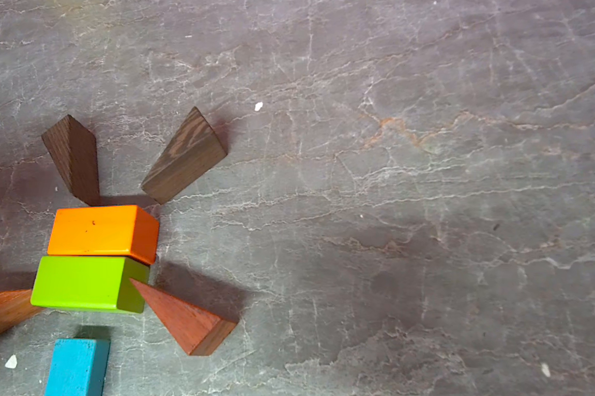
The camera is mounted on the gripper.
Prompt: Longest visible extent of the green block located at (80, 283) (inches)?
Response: 2.5

